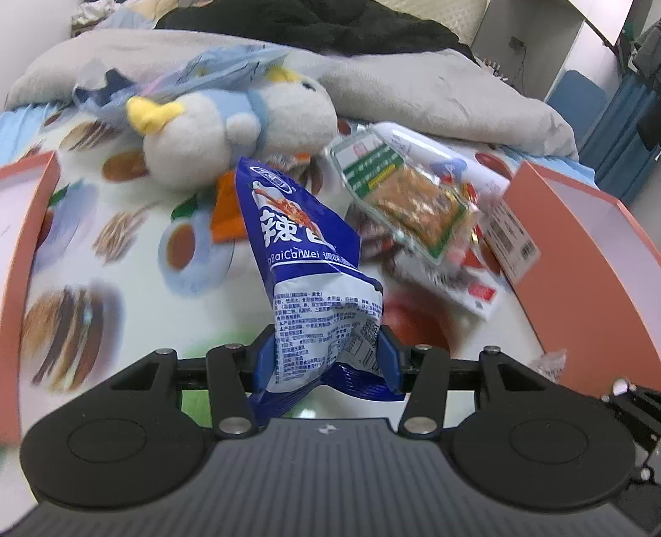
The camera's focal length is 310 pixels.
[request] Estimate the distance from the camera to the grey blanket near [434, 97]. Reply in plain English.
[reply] Depth: 19.7 inches.
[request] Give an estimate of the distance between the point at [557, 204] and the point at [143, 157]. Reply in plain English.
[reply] Around 18.5 inches, point to point.
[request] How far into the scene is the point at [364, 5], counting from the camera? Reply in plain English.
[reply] I'd say 24.1 inches.
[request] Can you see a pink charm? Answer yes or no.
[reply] no
